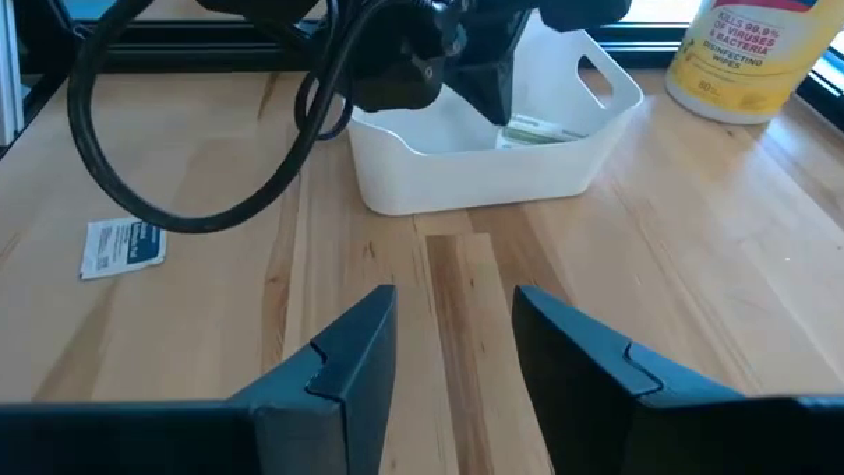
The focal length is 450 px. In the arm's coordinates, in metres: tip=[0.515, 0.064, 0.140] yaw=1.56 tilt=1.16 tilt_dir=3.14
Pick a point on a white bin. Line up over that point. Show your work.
White bin: at (433, 168)
Where the gripper would land: below the picture
Error right in the picture ~ -0.003 m
Error up in the picture ~ 0.168 m
Picture right, in the arm's axes = (cos(yaw), sin(yaw)) = (cos(1.56), sin(1.56)) = (0.011, 1.000)
Picture up, in the arm's axes = (-sin(yaw), cos(yaw)) = (-1.000, 0.011)
Move = error right * picture right + error up * picture up = -0.003 * (0.011, 1.000) + 0.168 * (-1.000, 0.011) = (-0.168, -0.001) m
New position = tip + move = (0.515, 0.064) + (-0.168, -0.001) = (0.347, 0.063) m
Length of the move = sqrt((-0.168)**2 + (-0.001)**2) = 0.168 m
Lined up to begin with (within 0.02 m)? 0.168 >= 0.02, so no
